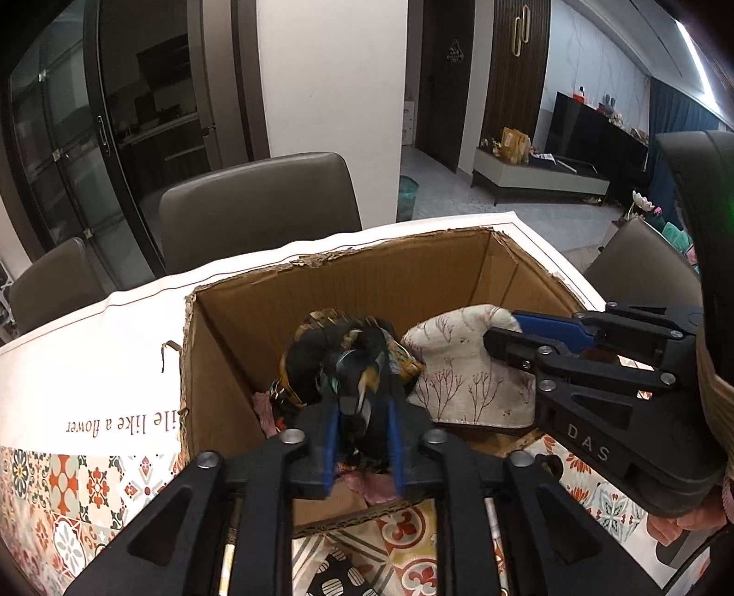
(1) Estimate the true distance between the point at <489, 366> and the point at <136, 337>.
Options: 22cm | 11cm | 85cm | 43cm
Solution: 43cm
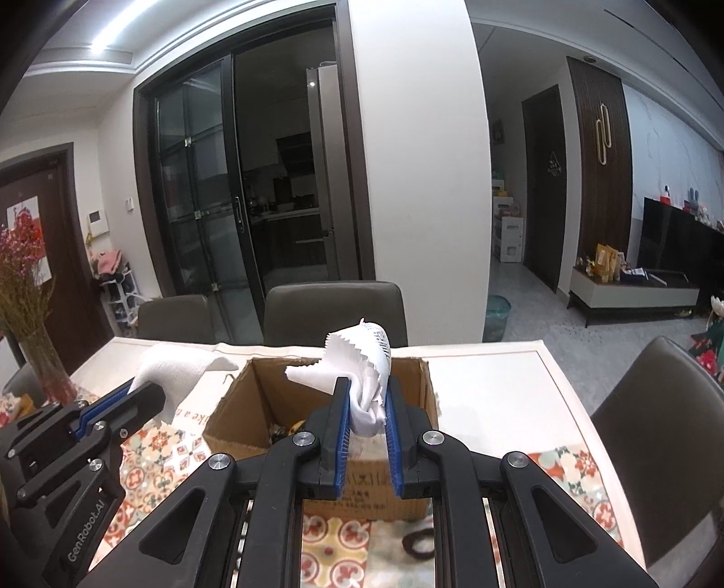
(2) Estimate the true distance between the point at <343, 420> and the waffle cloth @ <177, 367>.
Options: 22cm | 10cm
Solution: 10cm
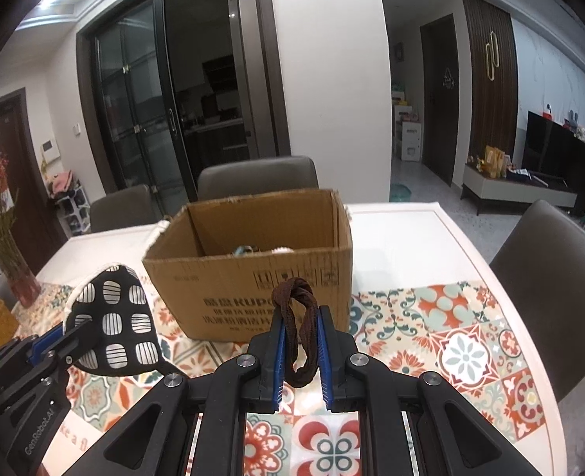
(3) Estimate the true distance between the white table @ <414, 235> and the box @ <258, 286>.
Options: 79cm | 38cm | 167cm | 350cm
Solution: 38cm
